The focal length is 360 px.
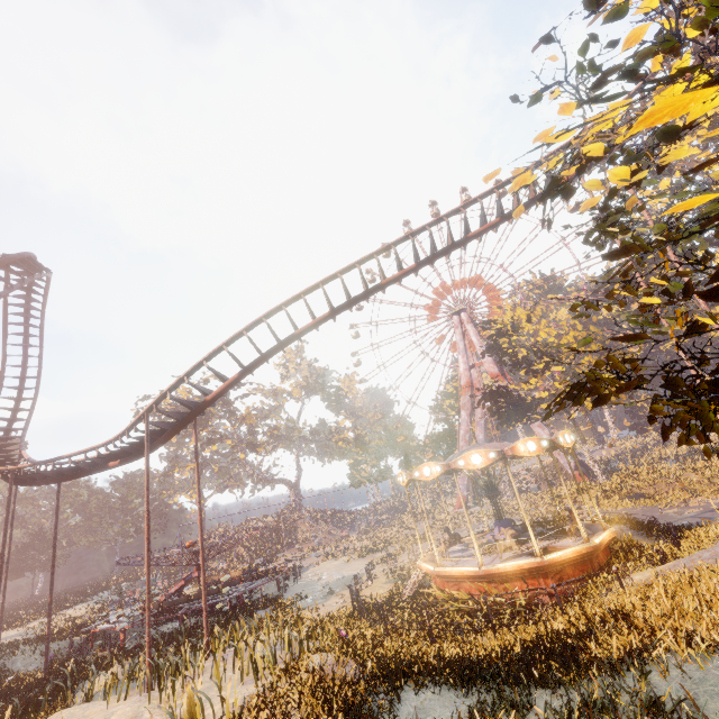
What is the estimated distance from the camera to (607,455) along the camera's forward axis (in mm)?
61719

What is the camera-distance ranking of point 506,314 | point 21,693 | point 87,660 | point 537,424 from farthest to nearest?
point 537,424 > point 506,314 > point 87,660 > point 21,693

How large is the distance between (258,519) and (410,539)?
34.6 meters

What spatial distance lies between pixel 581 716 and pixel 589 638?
10.6ft

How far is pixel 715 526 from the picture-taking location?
43.8 feet

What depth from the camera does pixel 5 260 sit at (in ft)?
66.3

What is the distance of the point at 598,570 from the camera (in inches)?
490

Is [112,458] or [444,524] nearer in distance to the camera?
[112,458]

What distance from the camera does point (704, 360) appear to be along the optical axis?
296 cm

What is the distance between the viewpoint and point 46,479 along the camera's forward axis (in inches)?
739

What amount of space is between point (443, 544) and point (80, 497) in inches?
3386

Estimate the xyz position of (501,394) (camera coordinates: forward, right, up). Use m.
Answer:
(34.19, 13.51, -3.37)

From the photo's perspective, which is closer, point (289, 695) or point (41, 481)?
point (289, 695)

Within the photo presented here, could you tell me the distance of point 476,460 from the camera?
43.0 ft

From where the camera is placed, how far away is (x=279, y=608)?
17734 millimetres

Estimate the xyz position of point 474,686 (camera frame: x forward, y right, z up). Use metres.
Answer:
(6.89, 2.21, -6.27)

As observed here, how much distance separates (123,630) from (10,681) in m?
4.41

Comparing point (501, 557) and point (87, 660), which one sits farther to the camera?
point (87, 660)

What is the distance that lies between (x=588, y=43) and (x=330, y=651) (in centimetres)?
1364

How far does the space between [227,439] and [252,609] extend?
132 feet

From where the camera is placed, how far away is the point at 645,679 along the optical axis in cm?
508

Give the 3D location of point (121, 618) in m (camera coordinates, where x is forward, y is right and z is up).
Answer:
(21.70, -14.34, -15.63)

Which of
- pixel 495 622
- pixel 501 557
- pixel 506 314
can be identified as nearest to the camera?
pixel 495 622
